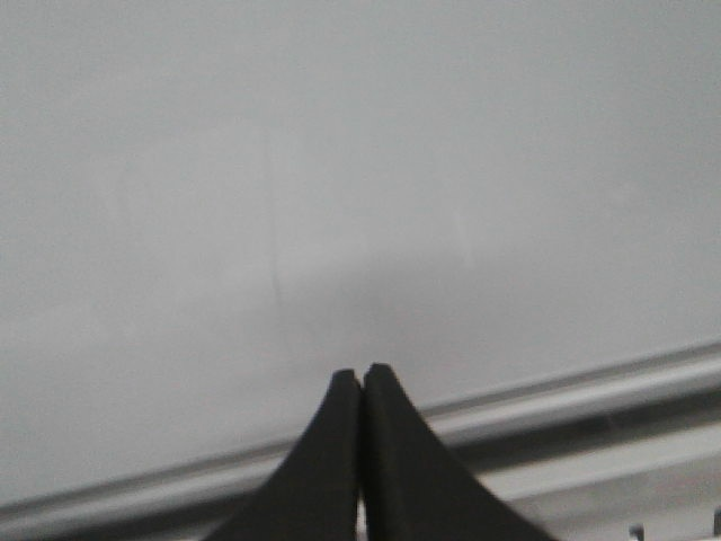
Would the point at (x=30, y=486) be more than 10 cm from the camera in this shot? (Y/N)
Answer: Y.
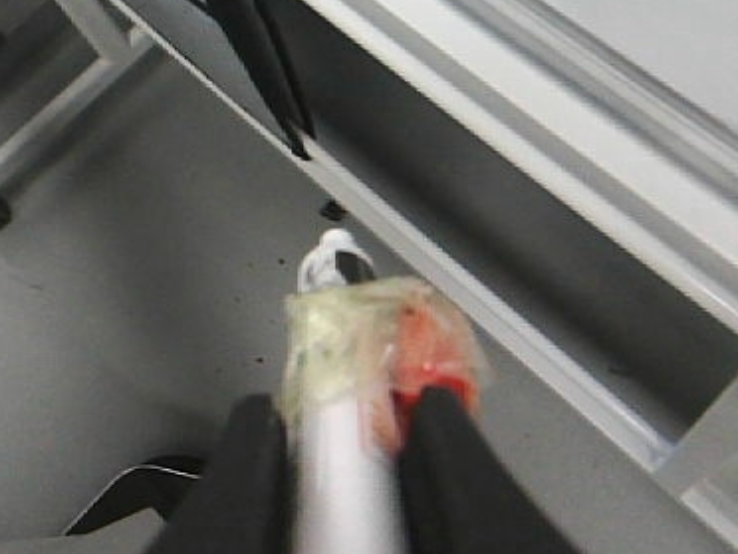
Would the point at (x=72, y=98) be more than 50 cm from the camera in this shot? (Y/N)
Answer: Y.
